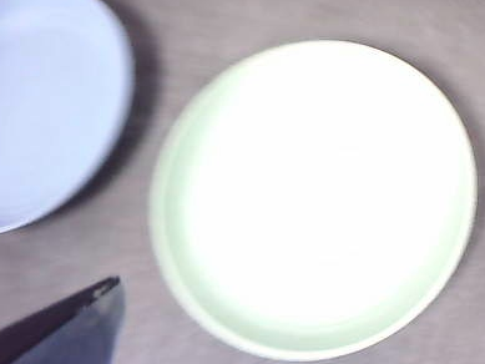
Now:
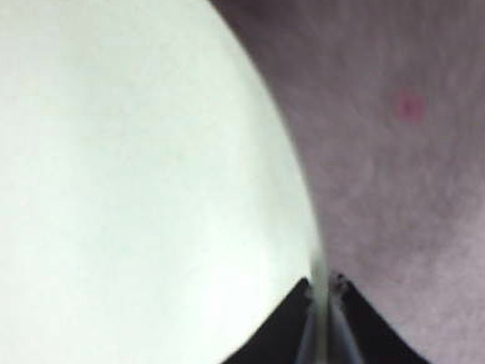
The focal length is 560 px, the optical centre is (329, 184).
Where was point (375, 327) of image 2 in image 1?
on the gripper
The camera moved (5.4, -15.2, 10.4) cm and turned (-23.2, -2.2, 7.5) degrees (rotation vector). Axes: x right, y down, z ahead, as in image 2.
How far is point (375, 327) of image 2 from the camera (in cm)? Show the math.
Same point in image 1: it moves with the camera, so can't triangulate
Estimated depth ≈ 10.5 cm
